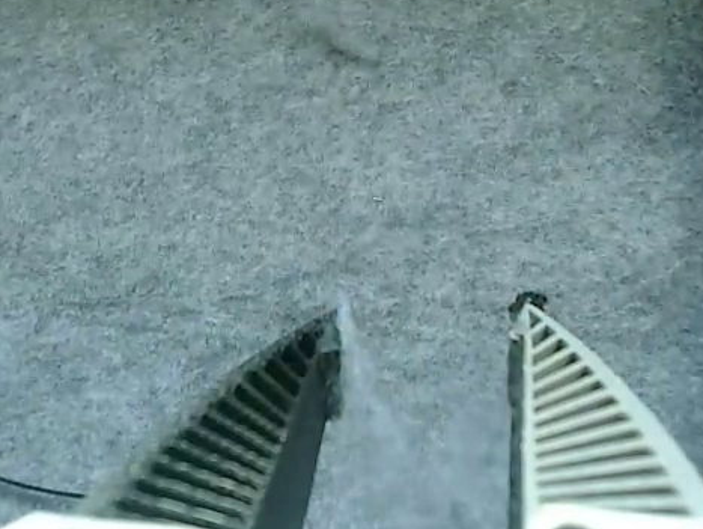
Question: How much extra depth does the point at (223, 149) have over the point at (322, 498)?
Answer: 5.3 cm.

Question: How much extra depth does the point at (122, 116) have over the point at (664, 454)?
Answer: 16.7 cm.

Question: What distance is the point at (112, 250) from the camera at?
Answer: 23.5 cm.

